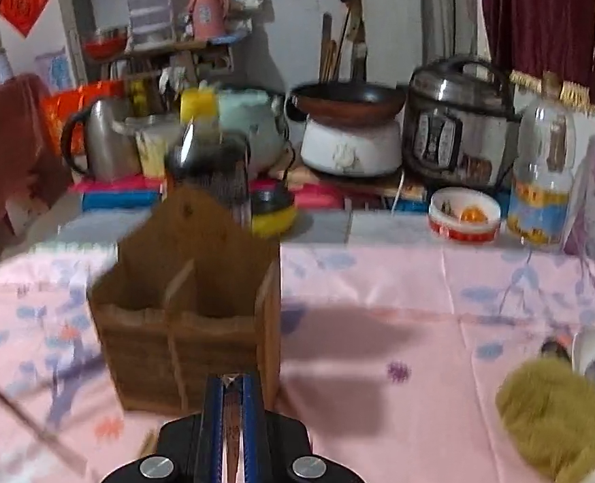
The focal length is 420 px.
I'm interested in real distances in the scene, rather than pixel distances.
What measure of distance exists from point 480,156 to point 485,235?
0.30 m

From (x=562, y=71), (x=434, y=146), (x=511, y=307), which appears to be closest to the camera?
(x=511, y=307)

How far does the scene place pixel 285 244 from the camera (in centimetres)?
62.7

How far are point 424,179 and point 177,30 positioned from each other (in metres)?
1.73

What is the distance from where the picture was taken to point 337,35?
2.15 meters

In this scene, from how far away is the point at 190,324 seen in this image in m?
0.29

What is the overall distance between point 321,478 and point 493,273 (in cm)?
54.0

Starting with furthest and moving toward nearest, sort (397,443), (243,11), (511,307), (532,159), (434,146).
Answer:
(243,11) > (434,146) > (532,159) > (511,307) > (397,443)

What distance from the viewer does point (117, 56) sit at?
190.4 cm

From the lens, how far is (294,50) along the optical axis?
7.363 ft

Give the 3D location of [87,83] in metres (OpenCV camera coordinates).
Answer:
(-1.197, -0.969, 2.129)

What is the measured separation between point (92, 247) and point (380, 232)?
1.620 ft

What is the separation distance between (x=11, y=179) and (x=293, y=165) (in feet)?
4.97

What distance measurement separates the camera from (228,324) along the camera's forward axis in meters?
0.29

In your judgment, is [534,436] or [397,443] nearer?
[534,436]

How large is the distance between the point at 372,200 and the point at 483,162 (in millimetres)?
261

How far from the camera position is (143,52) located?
6.272 feet

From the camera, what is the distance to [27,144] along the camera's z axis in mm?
1752

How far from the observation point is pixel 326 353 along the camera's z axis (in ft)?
1.39

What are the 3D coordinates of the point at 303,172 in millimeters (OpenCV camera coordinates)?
(17, -158, 954)

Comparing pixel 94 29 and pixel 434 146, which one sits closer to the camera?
pixel 434 146

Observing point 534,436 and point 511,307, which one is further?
point 511,307

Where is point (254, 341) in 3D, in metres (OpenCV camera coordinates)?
(-0.030, 0.071, 0.292)
